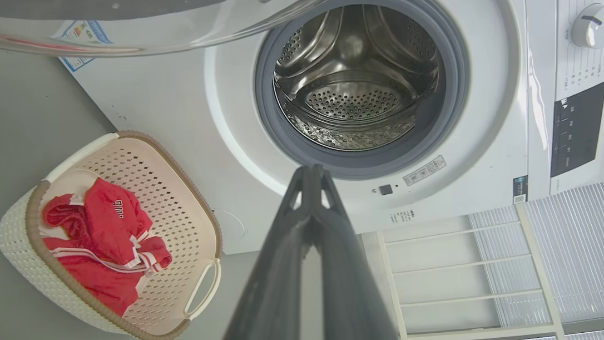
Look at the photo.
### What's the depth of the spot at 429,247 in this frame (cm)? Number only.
196

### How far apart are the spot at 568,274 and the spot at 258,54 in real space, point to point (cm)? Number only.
214

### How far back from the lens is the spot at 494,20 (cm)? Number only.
34

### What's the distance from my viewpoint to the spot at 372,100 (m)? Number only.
0.84

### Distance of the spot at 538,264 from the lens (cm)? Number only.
163

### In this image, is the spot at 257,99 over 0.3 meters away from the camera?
yes

